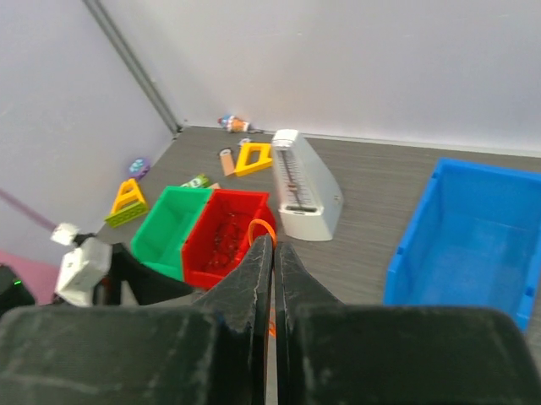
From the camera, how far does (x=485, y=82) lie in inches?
22.79

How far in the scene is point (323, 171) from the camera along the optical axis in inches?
24.09

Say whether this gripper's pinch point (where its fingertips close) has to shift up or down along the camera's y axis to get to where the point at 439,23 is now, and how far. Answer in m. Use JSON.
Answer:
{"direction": "up", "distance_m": 0.290}

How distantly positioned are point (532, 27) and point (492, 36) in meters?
0.05

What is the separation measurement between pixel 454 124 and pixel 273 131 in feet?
1.36

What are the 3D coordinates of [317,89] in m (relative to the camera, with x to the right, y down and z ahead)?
(0.097, -0.232, 0.751)

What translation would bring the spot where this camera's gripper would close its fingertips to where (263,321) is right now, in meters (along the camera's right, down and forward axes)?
(-0.002, 0.008, -0.073)

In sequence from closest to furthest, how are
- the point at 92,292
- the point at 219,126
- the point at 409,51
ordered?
the point at 92,292, the point at 409,51, the point at 219,126

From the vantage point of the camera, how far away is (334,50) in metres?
0.67

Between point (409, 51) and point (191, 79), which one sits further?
point (191, 79)

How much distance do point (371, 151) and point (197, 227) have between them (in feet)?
1.24

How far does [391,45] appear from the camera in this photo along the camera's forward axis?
60.7 cm

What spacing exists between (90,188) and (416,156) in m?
0.76

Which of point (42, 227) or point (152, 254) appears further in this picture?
point (42, 227)

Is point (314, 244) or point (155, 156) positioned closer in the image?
point (314, 244)

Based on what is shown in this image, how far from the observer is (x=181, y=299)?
0.58 metres

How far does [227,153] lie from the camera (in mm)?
884

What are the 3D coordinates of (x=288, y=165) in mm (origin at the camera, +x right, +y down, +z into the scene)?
(28, -56, 560)

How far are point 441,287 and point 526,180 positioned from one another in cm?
18.4

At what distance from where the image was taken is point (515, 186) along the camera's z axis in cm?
48.2

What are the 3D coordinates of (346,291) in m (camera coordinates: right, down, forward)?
(0.119, 0.140, 0.570)

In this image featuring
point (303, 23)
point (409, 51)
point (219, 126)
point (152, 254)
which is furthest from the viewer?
point (219, 126)

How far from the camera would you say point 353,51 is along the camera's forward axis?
0.65m

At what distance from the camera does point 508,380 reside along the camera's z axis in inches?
1.18

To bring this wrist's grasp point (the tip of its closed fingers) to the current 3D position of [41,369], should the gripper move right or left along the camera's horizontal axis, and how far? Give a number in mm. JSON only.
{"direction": "left", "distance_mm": 20}

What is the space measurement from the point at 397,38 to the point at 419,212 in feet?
0.99

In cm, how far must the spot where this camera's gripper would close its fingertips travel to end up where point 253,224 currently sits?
47.3
